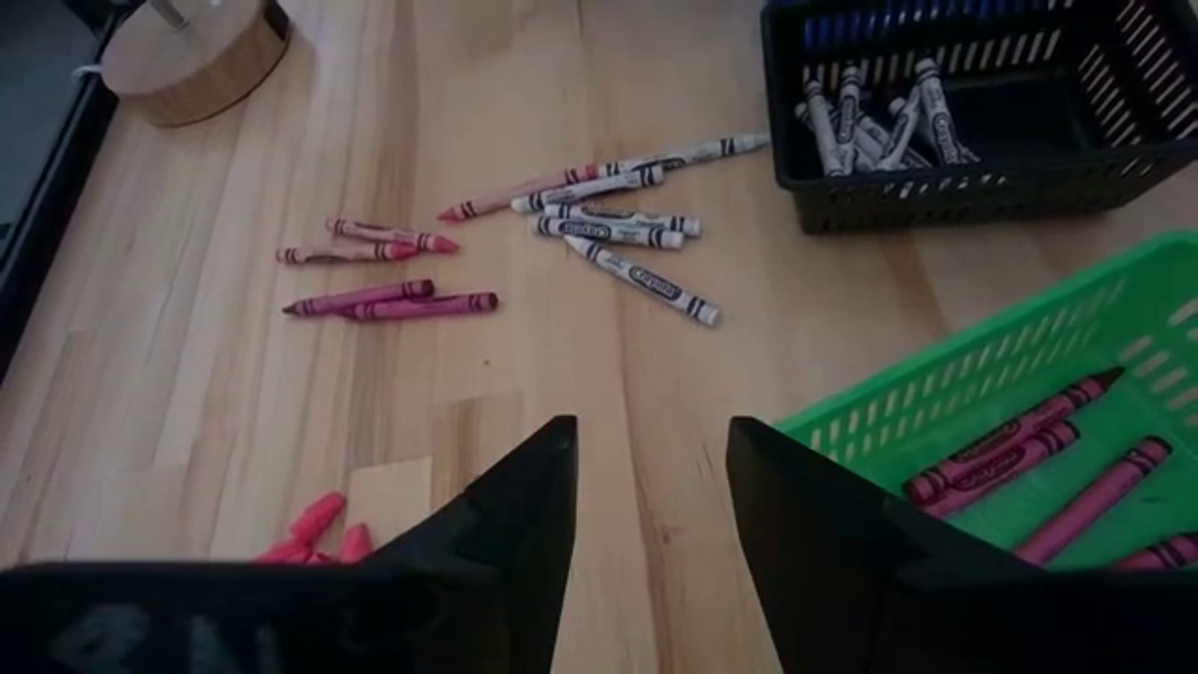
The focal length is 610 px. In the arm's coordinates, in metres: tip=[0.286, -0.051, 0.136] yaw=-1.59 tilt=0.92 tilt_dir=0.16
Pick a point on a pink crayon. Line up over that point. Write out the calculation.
Pink crayon: pixel (1150, 452)
Going straight down, the gripper lands at: (716, 584)
Offset right in the picture ≈ 0.150 m
Offset up in the picture ≈ 0.035 m
Picture right, in the arm's axes = (cos(yaw), sin(yaw)) = (cos(-1.59), sin(-1.59)) = (-0.019, -1.000)
Picture up, in the arm's axes = (-sin(yaw), cos(yaw)) = (1.000, -0.019)
Move = offset right × picture right + offset up × picture up = 0.150 × (-0.019, -1.000) + 0.035 × (1.000, -0.019) = (0.032, -0.151) m
Goal = tip + move = (0.286, -0.051) + (0.032, -0.151) = (0.318, -0.202) m
Length of the move = √(0.032² + (-0.151)²) = 0.154 m
Lined up already (within 0.02 m)? 0.154 ≥ 0.02, so no
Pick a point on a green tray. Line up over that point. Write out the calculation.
Green tray: pixel (1112, 319)
Going straight down, the gripper lands at: (716, 584)
Offset right in the picture ≈ 0.149 m
Offset up in the picture ≈ 0.078 m
Picture right, in the arm's axes = (cos(yaw), sin(yaw)) = (cos(-1.59), sin(-1.59)) = (-0.019, -1.000)
Picture up, in the arm's axes = (-sin(yaw), cos(yaw)) = (1.000, -0.019)
Move = offset right × picture right + offset up × picture up = 0.149 × (-0.019, -1.000) + 0.078 × (1.000, -0.019) = (0.075, -0.150) m
Goal = tip + move = (0.286, -0.051) + (0.075, -0.150) = (0.361, -0.201) m
Length of the move = √(0.075² + (-0.150)²) = 0.168 m
Lined up already (within 0.02 m)? 0.168 ≥ 0.02, so no
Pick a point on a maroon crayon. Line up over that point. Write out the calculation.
Maroon crayon: pixel (929, 483)
Going straight down, the gripper lands at: (716, 584)
Offset right in the picture ≈ 0.079 m
Offset up in the picture ≈ 0.030 m
Picture right, in the arm's axes = (cos(yaw), sin(yaw)) = (cos(-1.59), sin(-1.59)) = (-0.019, -1.000)
Picture up, in the arm's axes = (-sin(yaw), cos(yaw)) = (1.000, -0.019)
Move = offset right × picture right + offset up × picture up = 0.079 × (-0.019, -1.000) + 0.030 × (1.000, -0.019) = (0.028, -0.080) m
Goal = tip + move = (0.286, -0.051) + (0.028, -0.080) = (0.314, -0.131) m
Length of the move = √(0.028² + (-0.080)²) = 0.085 m
Lined up already (within 0.02 m)? 0.085 ≥ 0.02, so no
